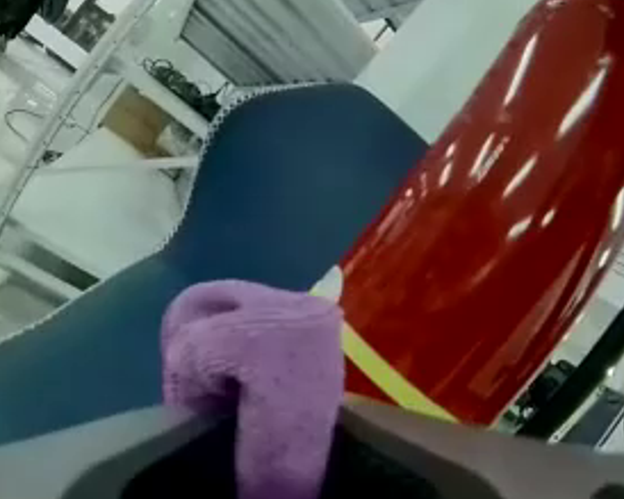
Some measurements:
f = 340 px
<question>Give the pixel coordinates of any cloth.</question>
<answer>(x=260, y=393)</answer>
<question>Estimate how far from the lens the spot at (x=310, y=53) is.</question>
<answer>1006 mm</answer>
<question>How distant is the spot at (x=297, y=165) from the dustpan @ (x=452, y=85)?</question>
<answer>not found</answer>
